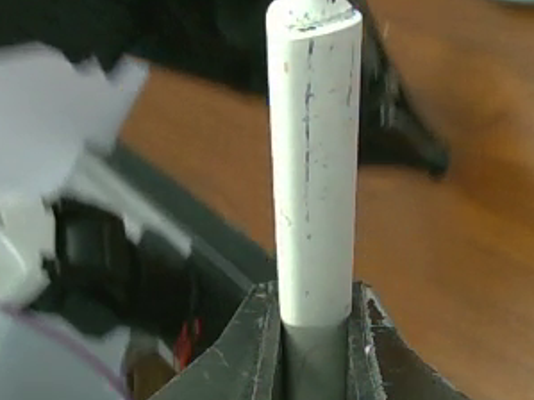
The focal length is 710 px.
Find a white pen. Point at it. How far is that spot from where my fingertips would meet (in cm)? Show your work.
Where the fingertips would meet: at (316, 301), depth ≈ 14.9 cm
White pen: at (315, 25), depth ≈ 8.8 cm
Forward = object depth - fingertip depth = 8.8 - 14.9 = -6.1 cm
Right of the fingertips ≈ 0.0 cm
Down from the fingertips ≈ -4.2 cm
Straight-line distance = sqrt(forward^2 + right^2 + down^2) = sqrt((-6.1)^2 + 0.0^2 + (-4.2)^2) = 7.4 cm
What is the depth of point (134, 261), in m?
0.523
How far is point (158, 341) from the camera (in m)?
0.579
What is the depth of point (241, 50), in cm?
32.7
